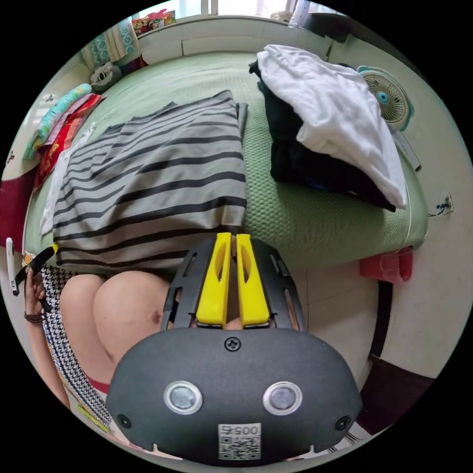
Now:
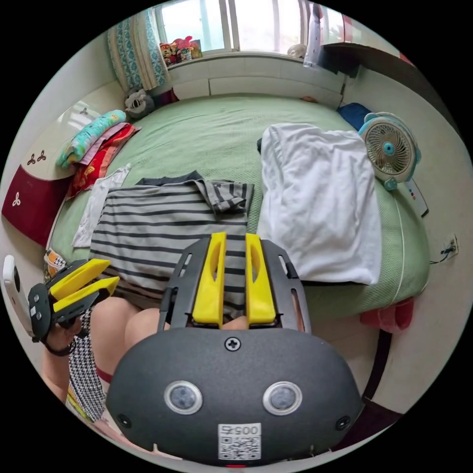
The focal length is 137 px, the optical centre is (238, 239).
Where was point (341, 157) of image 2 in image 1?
[347, 81]
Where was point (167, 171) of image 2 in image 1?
[137, 113]
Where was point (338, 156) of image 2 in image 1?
[343, 80]
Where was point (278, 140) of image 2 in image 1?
[279, 53]
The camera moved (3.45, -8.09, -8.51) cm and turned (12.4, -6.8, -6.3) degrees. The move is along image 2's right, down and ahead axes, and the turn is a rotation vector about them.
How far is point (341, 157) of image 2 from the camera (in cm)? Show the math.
In image 1: (347, 81)
Lens distortion: too large to triangulate
Depth by eye ≈ 20.9 cm
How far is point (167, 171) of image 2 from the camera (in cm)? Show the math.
In image 1: (137, 113)
Lens distortion: too large to triangulate
Depth by eye ≈ 40.2 cm
